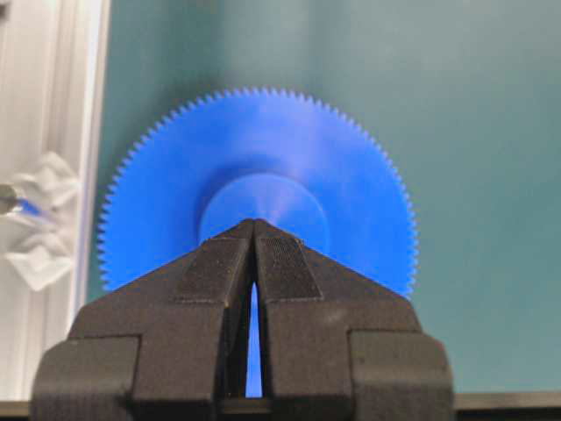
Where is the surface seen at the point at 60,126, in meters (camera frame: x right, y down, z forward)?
(-0.096, -0.037, 0.255)

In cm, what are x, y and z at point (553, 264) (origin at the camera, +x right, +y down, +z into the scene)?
(14.6, 3.0, 28.7)

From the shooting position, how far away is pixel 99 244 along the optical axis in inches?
10.23

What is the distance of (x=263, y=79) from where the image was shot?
0.284m

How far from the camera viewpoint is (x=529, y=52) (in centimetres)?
30.7

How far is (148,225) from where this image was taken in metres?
0.261

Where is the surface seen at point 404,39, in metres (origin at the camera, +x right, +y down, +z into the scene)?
(0.072, -0.090, 0.298)

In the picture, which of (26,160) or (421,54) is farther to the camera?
(421,54)

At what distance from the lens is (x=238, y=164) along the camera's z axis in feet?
0.890

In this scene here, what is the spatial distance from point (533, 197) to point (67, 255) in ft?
0.772

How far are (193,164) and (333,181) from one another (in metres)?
0.069

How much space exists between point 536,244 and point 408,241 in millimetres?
71

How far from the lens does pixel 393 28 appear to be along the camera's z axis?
298 millimetres

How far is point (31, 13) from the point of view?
0.270 metres

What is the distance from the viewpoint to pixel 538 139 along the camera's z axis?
0.298 m

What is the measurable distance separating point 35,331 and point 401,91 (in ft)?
0.701

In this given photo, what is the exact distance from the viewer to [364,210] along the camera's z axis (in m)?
0.274

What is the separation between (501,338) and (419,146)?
0.105 m

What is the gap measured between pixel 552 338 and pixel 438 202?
0.293 feet

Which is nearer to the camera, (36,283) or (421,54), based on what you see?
(36,283)
